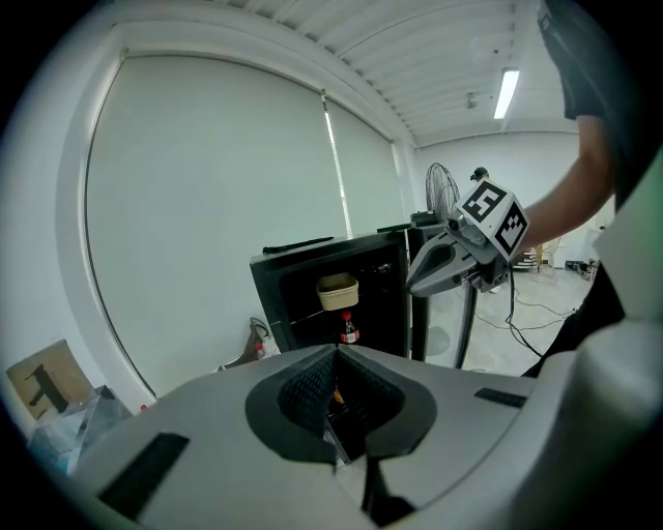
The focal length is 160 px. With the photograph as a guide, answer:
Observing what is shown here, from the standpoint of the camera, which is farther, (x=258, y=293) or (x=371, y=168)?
(x=371, y=168)

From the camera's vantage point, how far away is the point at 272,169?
0.951 metres

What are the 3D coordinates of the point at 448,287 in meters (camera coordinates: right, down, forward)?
(0.164, 0.031, 0.195)

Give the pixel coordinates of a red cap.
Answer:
(346, 315)

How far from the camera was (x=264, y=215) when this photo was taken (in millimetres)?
935

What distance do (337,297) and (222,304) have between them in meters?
0.739

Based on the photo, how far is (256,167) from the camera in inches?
34.20

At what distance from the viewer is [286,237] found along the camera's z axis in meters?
1.049

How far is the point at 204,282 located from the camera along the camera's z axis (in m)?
0.689

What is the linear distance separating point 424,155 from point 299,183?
3.539 metres

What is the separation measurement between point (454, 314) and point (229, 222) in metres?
1.227

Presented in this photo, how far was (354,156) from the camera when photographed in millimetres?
1590

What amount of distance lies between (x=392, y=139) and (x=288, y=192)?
2628mm

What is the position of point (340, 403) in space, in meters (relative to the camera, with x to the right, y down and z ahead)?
(0.021, 0.470, 0.431)

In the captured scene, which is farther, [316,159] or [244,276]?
[316,159]

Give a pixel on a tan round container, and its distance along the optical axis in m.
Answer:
[339, 292], 0.386 m

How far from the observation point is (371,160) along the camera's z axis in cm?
185.4

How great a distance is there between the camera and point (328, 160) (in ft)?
4.325

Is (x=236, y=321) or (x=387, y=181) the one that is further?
(x=387, y=181)
